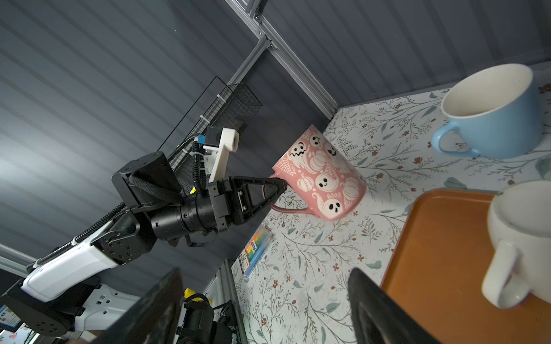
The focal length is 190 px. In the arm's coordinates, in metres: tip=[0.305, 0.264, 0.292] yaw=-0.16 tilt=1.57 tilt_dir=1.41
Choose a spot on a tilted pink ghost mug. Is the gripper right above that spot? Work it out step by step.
Tilted pink ghost mug: at (322, 178)
Where the gripper would land: below the image
Offset right in the image ≈ 0.025 m
Offset up in the image ≈ 0.162 m
Image right, in the arm's axes = (cos(yaw), sin(yaw)) = (cos(-0.16), sin(-0.16)) = (0.987, -0.159)
Image up, in the arm's axes = (-sin(yaw), cos(yaw)) = (0.159, 0.987)
Move = offset right · image right + offset up · image up = 0.025 · (0.987, -0.159) + 0.162 · (0.159, 0.987) = (0.050, 0.156) m
Goal = tip + move = (0.305, 0.264) + (0.050, 0.156) = (0.355, 0.420) m
Distance to move = √(0.050² + 0.156²) = 0.164 m
Lined up (within 0.02 m)? 0.164 ≥ 0.02, so no
